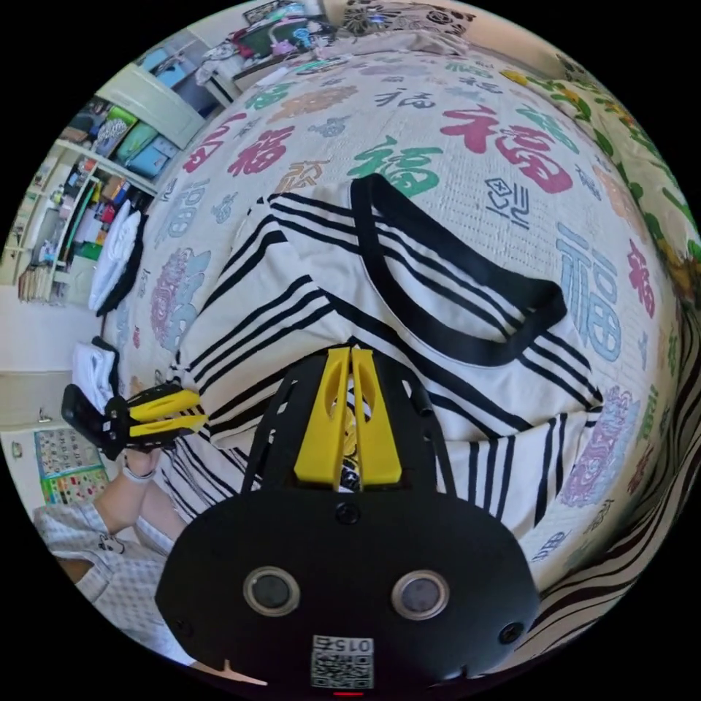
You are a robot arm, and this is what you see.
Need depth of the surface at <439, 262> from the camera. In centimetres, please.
16.5 centimetres, roughly.

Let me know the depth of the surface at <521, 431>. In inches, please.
It's 5.9 inches away.

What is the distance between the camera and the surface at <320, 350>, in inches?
It's 7.5 inches away.

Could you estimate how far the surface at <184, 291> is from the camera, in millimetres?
Maybe 253 millimetres.

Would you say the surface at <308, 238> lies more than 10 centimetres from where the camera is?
Yes

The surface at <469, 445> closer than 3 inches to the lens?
No

